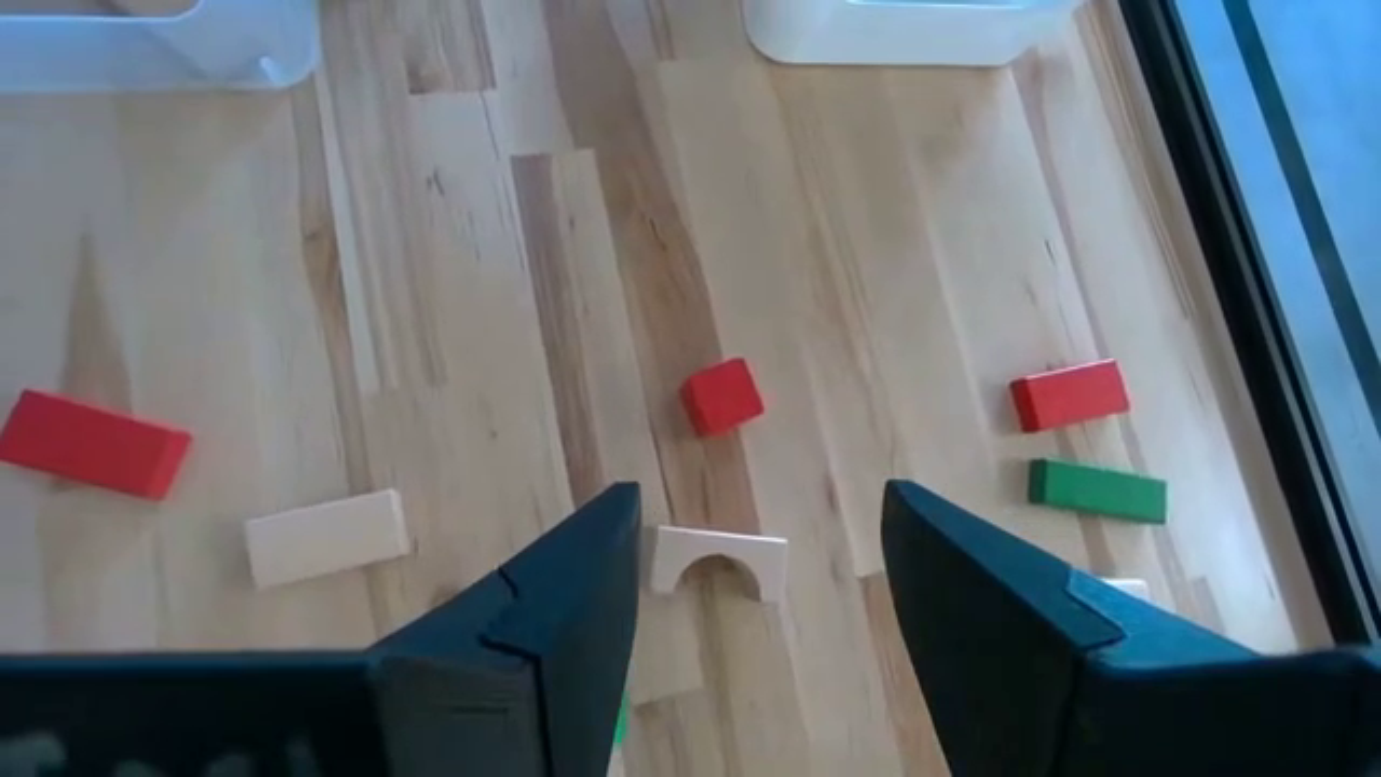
Q1. A vertical partition drawn in the image halfway between the red block at pixel column 74, row 441 and the small red cube at pixel column 721, row 398 splits the picture in two. Which part holds the small red cube at pixel column 721, row 398: right or left?
A1. right

Q2. Quick one: tapping the green block at pixel column 1086, row 488 to move it nearer the red block at pixel column 74, row 441. right or left side, as seen in the image?
A2. right

Q3. If a vertical crop line were drawn between the green block at pixel column 1086, row 488 and the small red cube at pixel column 721, row 398, which side, left or right, should you keep to retain the small red cube at pixel column 721, row 398?
A3. left

